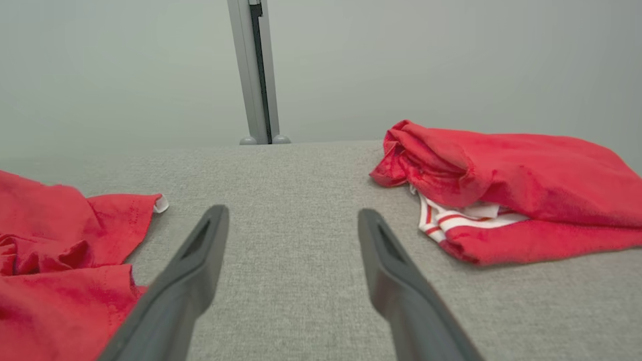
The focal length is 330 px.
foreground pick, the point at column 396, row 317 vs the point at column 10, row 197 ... The point at column 396, row 317
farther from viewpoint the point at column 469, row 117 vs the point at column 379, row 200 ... The point at column 469, row 117
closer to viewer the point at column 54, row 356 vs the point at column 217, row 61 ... The point at column 54, row 356
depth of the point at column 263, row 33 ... 59.8 cm
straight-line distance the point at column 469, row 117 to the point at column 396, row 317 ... 68.1 cm
